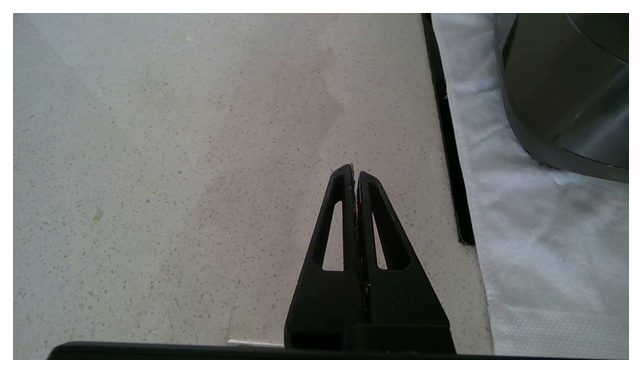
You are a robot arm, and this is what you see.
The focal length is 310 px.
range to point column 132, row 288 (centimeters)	27.5
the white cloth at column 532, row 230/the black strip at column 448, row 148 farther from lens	black strip
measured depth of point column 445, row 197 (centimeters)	33.1
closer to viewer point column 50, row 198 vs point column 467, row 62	point column 50, row 198
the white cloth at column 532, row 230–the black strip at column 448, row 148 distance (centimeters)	12.1
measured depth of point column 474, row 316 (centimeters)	27.1
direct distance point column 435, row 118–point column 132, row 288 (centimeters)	37.5
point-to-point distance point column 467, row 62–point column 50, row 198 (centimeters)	52.0
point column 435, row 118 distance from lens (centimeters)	39.2
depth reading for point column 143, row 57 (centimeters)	43.1
